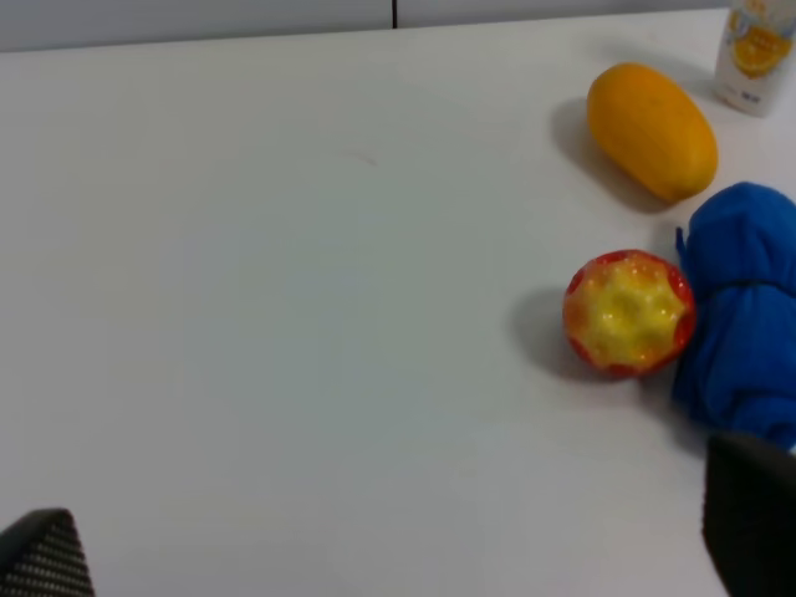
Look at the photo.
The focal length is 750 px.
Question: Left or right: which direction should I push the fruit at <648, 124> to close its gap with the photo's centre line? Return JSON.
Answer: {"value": "left"}

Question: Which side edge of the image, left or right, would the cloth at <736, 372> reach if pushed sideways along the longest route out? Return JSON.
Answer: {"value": "left"}

